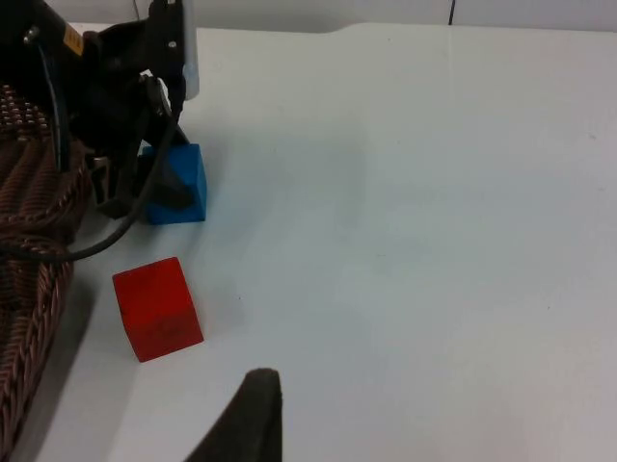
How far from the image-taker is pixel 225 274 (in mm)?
479

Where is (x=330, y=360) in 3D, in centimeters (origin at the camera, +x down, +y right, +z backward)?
(8.2, 1.7, -42.6)

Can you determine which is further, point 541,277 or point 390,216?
point 390,216

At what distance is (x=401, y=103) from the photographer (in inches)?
24.50

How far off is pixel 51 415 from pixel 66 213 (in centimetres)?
14.7

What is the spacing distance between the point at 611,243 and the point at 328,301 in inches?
9.52

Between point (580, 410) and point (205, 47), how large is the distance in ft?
1.813

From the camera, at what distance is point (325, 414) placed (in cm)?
40.0

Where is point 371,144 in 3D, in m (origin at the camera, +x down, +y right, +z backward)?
(-0.102, 0.064, -0.581)

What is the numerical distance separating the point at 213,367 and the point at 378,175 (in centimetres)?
24.1

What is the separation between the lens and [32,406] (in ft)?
1.334

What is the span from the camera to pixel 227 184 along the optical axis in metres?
0.549

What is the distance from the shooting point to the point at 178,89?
0.410 metres

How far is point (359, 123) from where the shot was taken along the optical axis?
1.977 ft

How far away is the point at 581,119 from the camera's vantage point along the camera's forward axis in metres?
0.598

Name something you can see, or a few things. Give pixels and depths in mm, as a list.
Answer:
- blue cube (188, 184): 482 mm
- red cube (156, 308): 401 mm

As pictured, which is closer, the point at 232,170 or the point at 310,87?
the point at 232,170

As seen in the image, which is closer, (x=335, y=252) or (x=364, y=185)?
(x=335, y=252)
